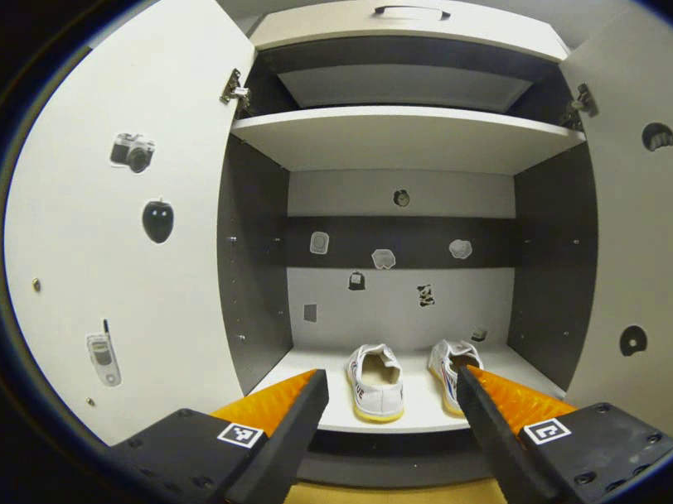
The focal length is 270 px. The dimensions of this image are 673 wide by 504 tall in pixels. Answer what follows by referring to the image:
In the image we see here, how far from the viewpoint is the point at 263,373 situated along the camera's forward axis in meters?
0.41

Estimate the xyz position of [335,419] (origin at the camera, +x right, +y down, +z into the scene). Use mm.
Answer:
(-14, 250, 287)

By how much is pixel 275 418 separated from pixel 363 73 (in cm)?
53.1

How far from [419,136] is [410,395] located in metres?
0.43

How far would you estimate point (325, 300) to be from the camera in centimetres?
53.5

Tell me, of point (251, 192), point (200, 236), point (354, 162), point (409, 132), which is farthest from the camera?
point (354, 162)

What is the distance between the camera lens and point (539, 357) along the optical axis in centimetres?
31.3

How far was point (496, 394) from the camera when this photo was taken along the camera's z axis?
9.2cm

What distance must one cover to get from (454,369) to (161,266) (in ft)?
1.32

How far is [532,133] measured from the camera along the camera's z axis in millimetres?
245

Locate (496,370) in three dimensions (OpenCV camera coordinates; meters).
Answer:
(0.270, 0.244, 0.361)

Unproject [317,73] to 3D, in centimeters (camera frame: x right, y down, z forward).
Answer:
(-5.5, -36.5, 37.9)

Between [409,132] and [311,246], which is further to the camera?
[311,246]

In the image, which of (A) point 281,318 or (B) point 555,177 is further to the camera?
(A) point 281,318

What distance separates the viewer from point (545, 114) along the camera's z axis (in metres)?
0.27

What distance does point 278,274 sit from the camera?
50.3 centimetres

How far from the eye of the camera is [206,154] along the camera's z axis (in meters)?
0.25

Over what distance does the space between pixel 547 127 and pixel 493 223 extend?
0.28 metres

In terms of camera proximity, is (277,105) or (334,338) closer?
(277,105)

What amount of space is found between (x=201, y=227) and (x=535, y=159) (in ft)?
1.64

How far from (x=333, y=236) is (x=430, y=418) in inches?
15.52

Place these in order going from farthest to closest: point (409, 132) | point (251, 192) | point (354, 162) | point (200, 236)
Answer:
1. point (354, 162)
2. point (251, 192)
3. point (409, 132)
4. point (200, 236)

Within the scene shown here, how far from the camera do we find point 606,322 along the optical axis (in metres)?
0.17
